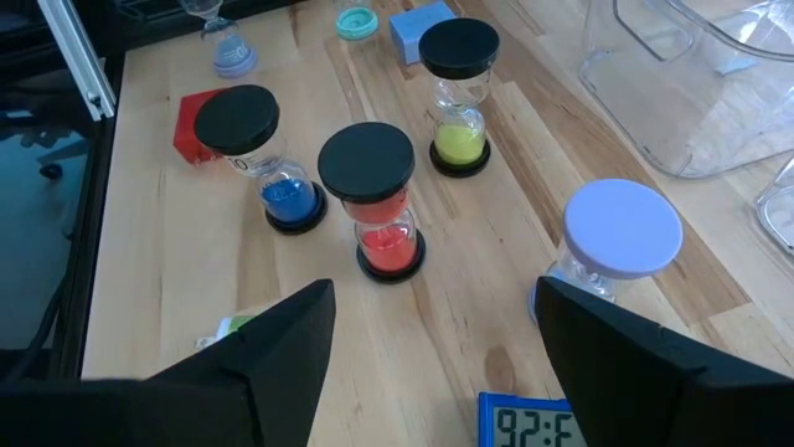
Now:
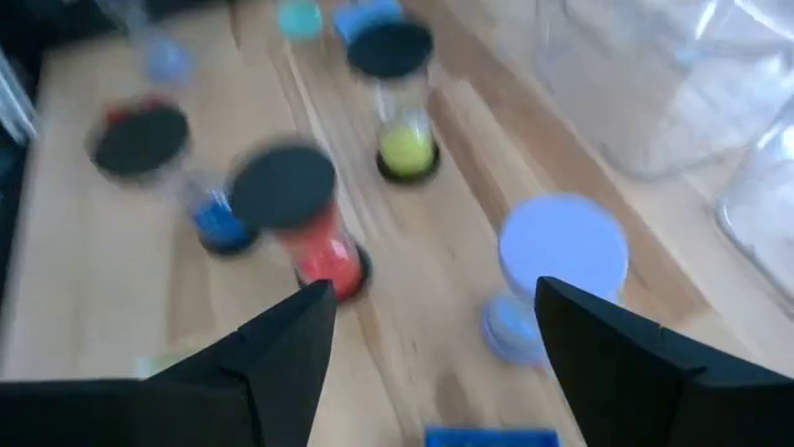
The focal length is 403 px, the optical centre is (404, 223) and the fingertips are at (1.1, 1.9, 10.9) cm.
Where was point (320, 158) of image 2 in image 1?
[400, 139]
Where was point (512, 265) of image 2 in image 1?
[578, 236]
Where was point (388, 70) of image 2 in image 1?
[456, 64]
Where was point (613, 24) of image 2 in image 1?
[661, 31]
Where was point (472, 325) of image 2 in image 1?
[519, 305]
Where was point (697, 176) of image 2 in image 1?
[737, 179]
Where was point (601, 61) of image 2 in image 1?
[648, 67]
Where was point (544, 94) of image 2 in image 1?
[588, 99]
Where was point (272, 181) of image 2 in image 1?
[357, 158]
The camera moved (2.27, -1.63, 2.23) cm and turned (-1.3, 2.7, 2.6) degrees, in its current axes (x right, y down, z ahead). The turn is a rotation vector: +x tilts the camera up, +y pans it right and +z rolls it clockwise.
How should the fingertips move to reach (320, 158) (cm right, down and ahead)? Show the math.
In image 1: (400, 139)
Lens distortion: small
With the camera's turn undone = (400, 139) rotated by (1.3, -2.7, -2.6) degrees = (377, 130)
Shift in x = 377 − 320 = 57 px
Pixels from centre = 377 − 404 = -27 px
Depth = (focal length × move right − pixels from centre × move ahead) / shift = (403 × 2.27 − (-27) × 2.23) / 57 = (914.81 − (-60.21)) / 57 = 975.02 / 57 = 17.1 cm
Right of the camera = (x − centre x) × depth / focal length = (320 − 404) × 17.1 / 403 = -3.6 cm
Down from the camera = (y − centre y) × depth / focal length = (158 − 223) × 17.1 / 403 = -2.8 cm
Offset = (right, down, depth) − fingertips = (-3.6, -2.8, 17.1) − (1.1, 1.9, 10.9) = (-4.7, -4.7, 6.2) cm
Between the fingers? no
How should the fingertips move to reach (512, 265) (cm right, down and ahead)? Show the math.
In image 1: (578, 236)
Lens distortion: small
With the camera's turn undone = (578, 236) rotated by (1.3, -2.7, -2.6) degrees = (556, 219)
Shift in y = 219 − 265 = -46 px
Pixels from centre = 219 − 223 = -4 px
Depth = (focal length × move down − pixels from centre × move ahead) / shift = (403 × (-1.63) − (-4) × 2.23) / (-46) = (-656.89 − (-8.92)) / (-46) = -647.97 / (-46) = 14.1 cm
Right of the camera = (x − centre x) × depth / focal length = (512 − 404) × 14.1 / 403 = 3.8 cm
Down from the camera = (y − centre y) × depth / focal length = (265 − 223) × 14.1 / 403 = 1.5 cm
Offset = (right, down, depth) − fingertips = (3.8, 1.5, 14.1) − (1.1, 1.9, 10.9) = (2.7, -0.4, 3.2) cm
Between the fingers? no
